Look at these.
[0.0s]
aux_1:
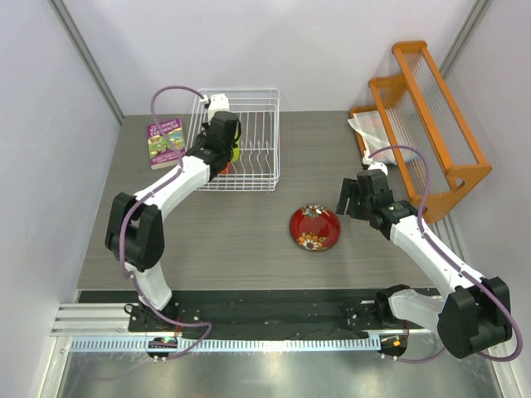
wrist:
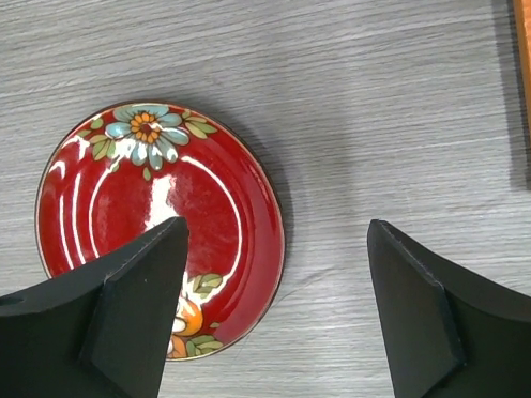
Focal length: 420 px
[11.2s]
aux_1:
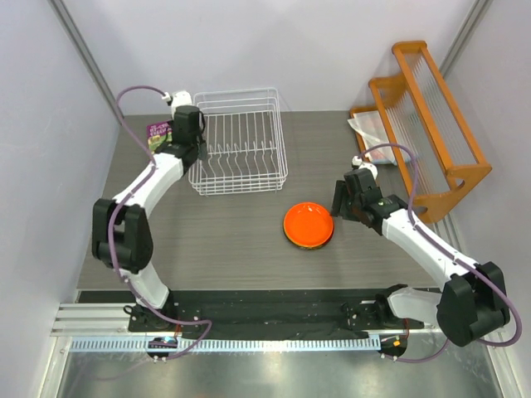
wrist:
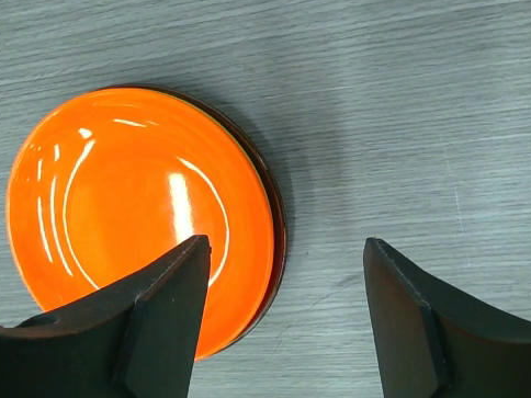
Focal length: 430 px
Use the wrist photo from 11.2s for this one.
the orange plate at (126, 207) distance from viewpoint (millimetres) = 246
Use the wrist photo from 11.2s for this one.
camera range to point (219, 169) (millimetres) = 217
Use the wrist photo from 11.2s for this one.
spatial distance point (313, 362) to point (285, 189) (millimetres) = 107
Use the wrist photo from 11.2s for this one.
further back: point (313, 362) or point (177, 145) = point (313, 362)
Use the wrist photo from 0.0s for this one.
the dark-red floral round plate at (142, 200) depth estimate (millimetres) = 259
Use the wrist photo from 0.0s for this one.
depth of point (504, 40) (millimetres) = 206
